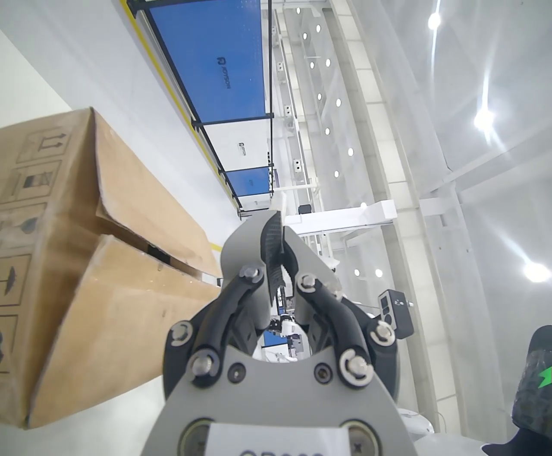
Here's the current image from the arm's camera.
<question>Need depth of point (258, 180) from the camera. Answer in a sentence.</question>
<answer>Seen from the camera, point (258, 180) lies at a depth of 469.7 centimeters.</answer>
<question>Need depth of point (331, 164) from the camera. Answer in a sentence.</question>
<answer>Seen from the camera, point (331, 164) lies at a depth of 867.1 centimeters.</answer>
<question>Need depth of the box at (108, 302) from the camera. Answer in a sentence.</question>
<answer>Seen from the camera, the box at (108, 302) lies at a depth of 14.5 centimeters.</answer>
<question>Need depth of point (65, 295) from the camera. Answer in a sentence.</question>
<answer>Seen from the camera, point (65, 295) lies at a depth of 13.2 centimeters.</answer>
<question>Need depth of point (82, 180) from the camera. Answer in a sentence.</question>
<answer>Seen from the camera, point (82, 180) lies at a depth of 15.5 centimeters.</answer>
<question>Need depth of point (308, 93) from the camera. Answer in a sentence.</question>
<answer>Seen from the camera, point (308, 93) lies at a depth of 855.0 centimeters.</answer>
